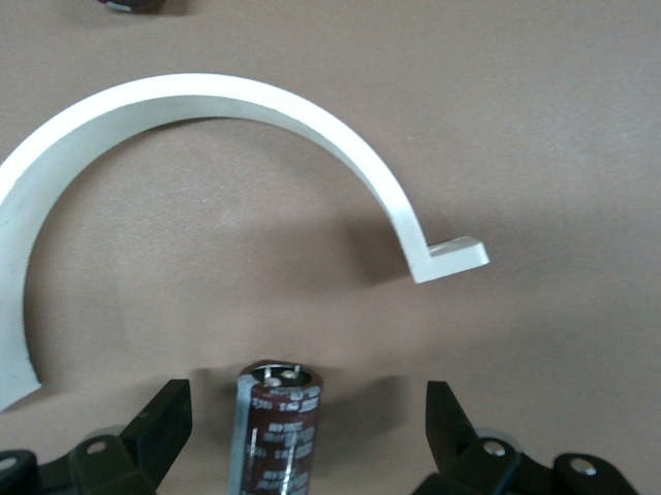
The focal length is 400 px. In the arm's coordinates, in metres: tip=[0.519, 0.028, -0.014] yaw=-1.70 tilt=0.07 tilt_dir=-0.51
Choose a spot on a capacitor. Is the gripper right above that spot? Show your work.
Capacitor: pixel (278, 429)
Where the gripper would land: (308, 402)
Offset right in the picture ≈ -0.009 m
Offset up in the picture ≈ 0.005 m, ignoring height (the point only appears below the landing spot because of the viewpoint)
Picture right, in the arm's axes = (cos(yaw), sin(yaw)) = (cos(-1.70), sin(-1.70)) = (-0.129, -0.992)
Picture up, in the arm's axes = (-sin(yaw), cos(yaw)) = (0.992, -0.129)
Move = offset right · picture right + offset up · picture up = -0.009 · (-0.129, -0.992) + 0.005 · (0.992, -0.129) = (0.006, 0.008) m
New position = tip + move = (0.519, 0.028) + (0.006, 0.008) = (0.525, 0.036) m
Length of the move = √(0.006² + 0.008²) = 0.010 m
Lined up (within 0.02 m)? 0.010 < 0.02, so yes
